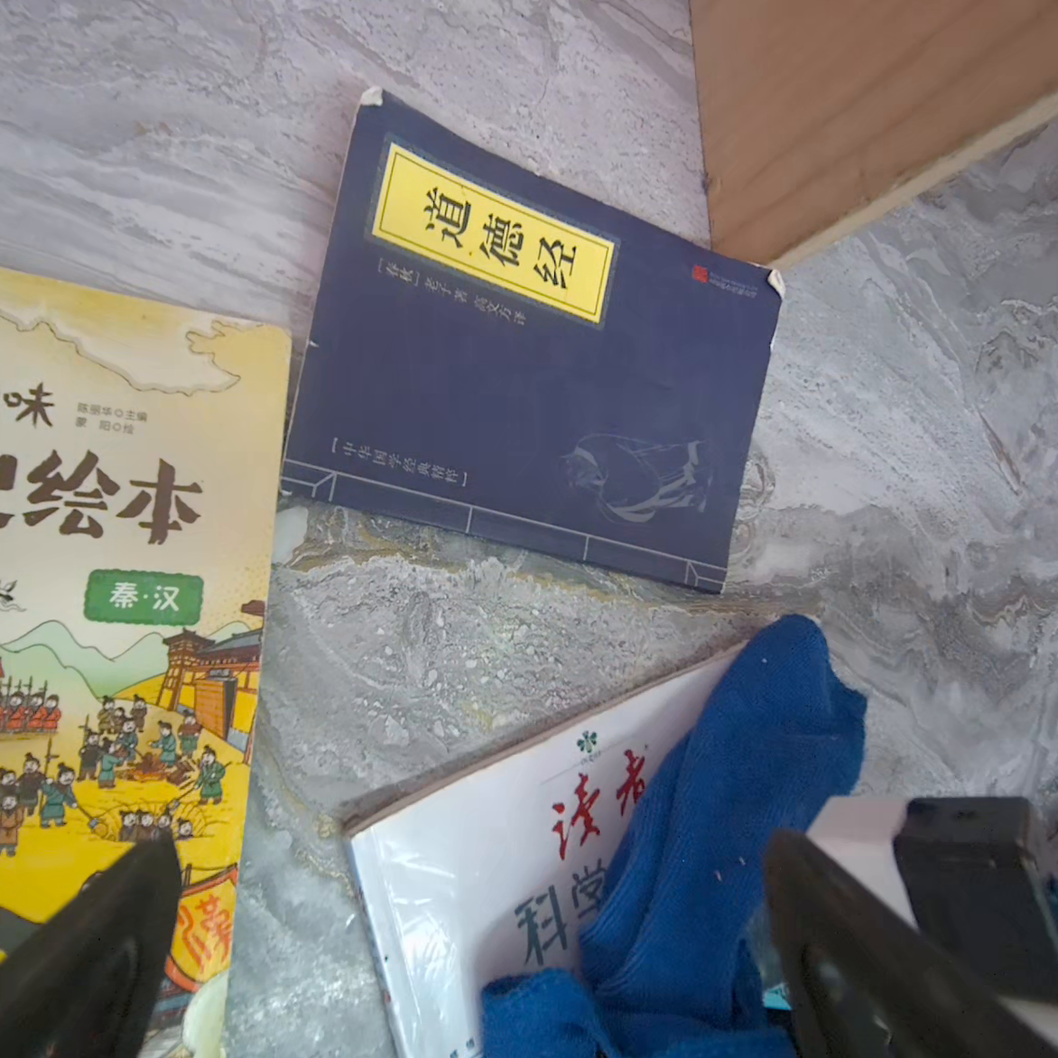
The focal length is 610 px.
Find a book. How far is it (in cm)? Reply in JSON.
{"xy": [535, 356], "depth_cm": 22.9}
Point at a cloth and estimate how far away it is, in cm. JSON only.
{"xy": [668, 1010], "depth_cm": 20.3}
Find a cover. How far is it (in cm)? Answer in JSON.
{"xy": [481, 863], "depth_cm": 21.4}
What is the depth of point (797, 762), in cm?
24.0
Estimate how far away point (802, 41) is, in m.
0.237
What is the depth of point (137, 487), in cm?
18.1
